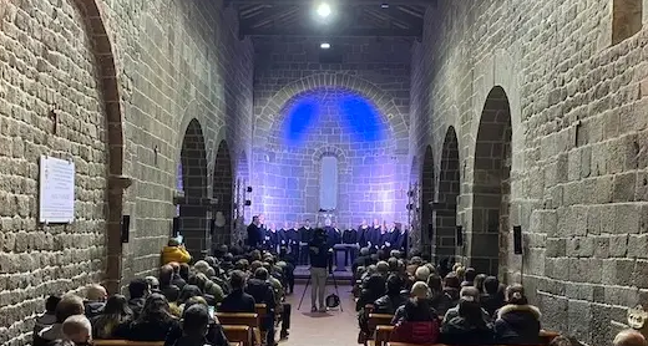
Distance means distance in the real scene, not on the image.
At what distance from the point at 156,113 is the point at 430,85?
7.48 metres

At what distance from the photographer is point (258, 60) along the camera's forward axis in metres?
21.2

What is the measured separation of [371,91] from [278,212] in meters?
4.53

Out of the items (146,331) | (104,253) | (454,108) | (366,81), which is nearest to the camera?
(146,331)

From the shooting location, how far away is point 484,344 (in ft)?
20.3

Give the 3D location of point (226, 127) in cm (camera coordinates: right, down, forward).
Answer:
(-204, -95, 1652)

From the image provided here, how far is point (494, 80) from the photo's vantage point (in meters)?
10.00

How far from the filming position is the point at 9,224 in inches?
236

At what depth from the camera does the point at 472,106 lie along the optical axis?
36.9ft

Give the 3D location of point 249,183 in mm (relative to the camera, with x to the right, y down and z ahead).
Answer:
(-1957, 279, 20945)

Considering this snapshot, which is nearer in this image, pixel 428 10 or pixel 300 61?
pixel 428 10

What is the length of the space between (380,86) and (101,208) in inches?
528

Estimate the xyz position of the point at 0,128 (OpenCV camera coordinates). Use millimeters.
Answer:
(-2385, -326, 5806)

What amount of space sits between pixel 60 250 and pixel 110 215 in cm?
153

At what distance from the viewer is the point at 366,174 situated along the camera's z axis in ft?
75.0

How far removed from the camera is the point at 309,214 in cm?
2327

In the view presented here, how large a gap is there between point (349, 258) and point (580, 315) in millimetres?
15433

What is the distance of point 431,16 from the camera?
16344 millimetres

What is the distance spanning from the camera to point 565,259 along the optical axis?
7008 millimetres

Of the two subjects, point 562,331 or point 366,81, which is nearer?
point 562,331

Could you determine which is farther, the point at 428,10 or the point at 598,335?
the point at 428,10

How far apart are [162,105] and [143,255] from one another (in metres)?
2.18

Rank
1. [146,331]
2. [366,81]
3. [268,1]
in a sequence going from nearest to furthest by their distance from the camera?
[146,331] → [268,1] → [366,81]
